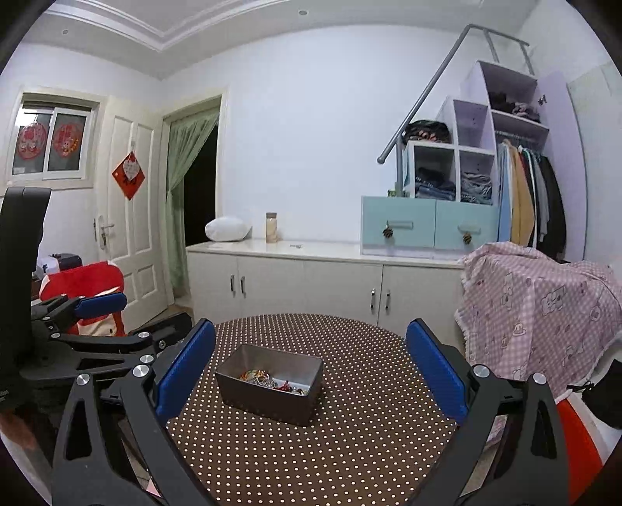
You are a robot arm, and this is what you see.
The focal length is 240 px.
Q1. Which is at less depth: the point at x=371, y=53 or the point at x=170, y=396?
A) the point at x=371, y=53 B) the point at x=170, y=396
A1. B)

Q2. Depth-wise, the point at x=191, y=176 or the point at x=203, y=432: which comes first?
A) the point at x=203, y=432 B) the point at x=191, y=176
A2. A)

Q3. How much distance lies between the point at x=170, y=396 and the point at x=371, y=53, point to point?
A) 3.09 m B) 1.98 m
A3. B)

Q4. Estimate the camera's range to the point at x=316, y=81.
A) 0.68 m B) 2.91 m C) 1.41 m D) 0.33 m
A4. C)

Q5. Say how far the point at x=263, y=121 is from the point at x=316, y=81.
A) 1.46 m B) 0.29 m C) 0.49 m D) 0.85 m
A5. C)

